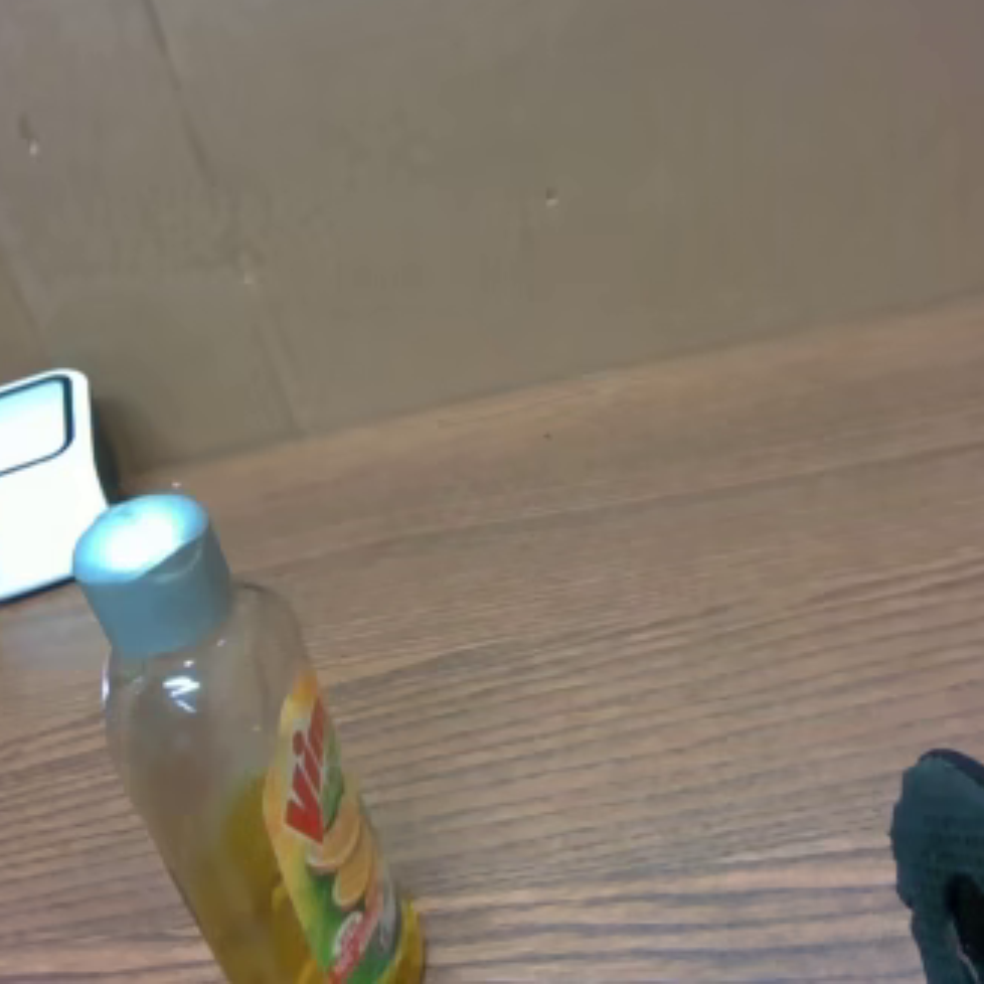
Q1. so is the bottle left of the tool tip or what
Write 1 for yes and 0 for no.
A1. 1

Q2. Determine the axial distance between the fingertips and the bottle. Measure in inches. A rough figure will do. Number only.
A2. 4

